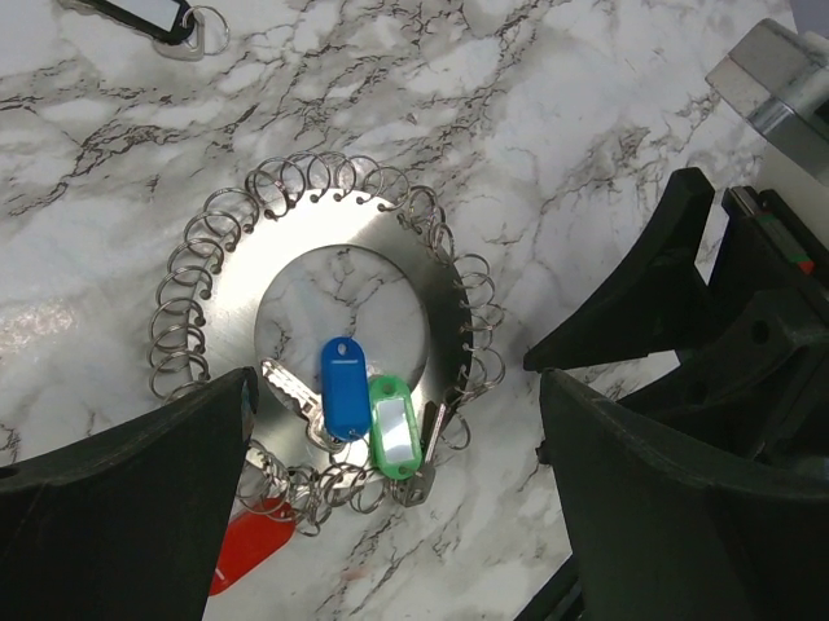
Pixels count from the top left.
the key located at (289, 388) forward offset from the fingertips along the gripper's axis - 0.039 m
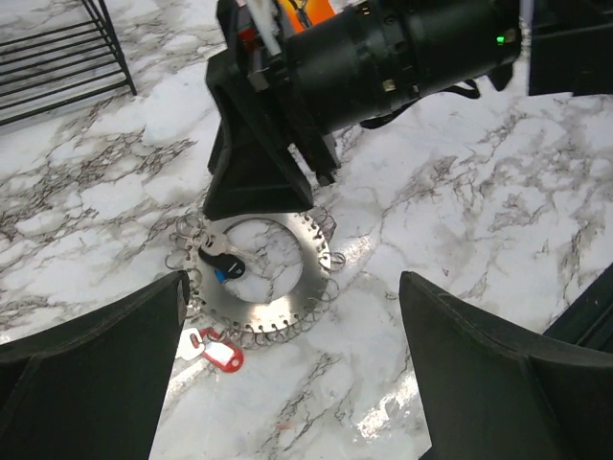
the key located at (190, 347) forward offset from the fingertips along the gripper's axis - 0.052 m
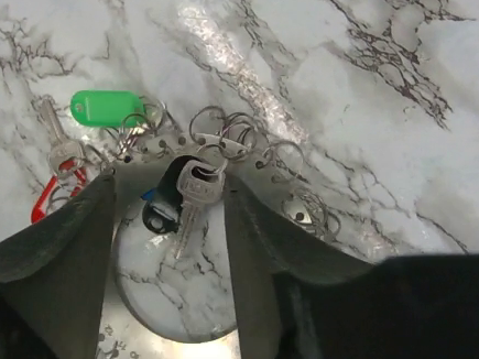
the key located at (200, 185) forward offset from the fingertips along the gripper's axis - 0.043 m
